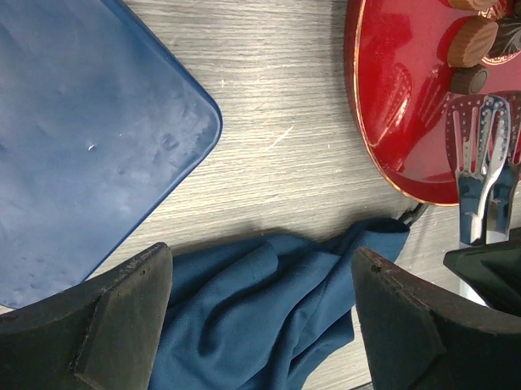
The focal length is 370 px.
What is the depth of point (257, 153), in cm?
25.3
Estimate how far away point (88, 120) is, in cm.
19.4
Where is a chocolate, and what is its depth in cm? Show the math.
Location: (474, 43)
Opposite edges: (455, 35), (488, 52)
Apparent size = sqrt((488 - 455)**2 + (52 - 35)**2) = 37 px
True size ~ 2.6 cm
Distance from the camera = focal length * true size / apparent size = 370 * 2.6 / 37 = 26.0 cm
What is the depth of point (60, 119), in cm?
18.8
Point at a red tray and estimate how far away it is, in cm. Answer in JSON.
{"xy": [399, 85], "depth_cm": 26.5}
